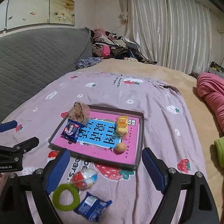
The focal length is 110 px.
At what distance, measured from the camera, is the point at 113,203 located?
0.182 metres

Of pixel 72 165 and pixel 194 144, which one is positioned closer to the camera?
pixel 72 165

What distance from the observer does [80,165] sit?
27.8 centimetres

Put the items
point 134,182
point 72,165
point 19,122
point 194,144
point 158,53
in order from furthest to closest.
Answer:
point 158,53 > point 19,122 > point 194,144 > point 72,165 > point 134,182

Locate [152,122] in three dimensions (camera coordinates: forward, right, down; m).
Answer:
(0.409, 0.164, 0.040)

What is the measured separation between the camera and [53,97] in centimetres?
56.8

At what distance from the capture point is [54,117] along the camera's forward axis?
435 mm

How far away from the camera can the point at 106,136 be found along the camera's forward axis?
36.3 cm

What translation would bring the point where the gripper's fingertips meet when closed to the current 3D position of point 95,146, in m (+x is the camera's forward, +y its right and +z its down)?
(0.205, -0.049, 0.065)

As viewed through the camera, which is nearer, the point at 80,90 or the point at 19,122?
the point at 19,122

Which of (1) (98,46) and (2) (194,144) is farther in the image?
(1) (98,46)

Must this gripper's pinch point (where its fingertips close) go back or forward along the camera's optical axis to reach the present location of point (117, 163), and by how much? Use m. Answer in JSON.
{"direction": "forward", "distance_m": 0.135}

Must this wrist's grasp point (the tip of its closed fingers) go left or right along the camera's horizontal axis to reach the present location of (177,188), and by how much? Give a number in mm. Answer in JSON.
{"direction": "right", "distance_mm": 53}

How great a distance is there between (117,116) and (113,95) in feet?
0.513

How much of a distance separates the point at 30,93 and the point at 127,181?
0.856 metres

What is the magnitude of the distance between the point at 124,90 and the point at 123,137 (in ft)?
1.084

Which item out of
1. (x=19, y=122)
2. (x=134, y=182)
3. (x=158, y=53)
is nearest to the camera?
(x=134, y=182)

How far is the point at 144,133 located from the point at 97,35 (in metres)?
1.893

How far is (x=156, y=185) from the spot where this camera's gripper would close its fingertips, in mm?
74

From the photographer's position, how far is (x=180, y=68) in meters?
2.062

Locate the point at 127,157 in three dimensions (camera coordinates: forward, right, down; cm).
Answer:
(29.6, 4.9, 13.7)

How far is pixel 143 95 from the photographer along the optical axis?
560 mm

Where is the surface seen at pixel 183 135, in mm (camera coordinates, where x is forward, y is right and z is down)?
(348, 287, 87)

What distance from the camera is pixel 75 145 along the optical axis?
33.2cm

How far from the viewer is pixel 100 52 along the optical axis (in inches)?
60.16

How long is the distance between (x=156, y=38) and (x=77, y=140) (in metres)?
2.571

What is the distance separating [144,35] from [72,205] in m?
2.694
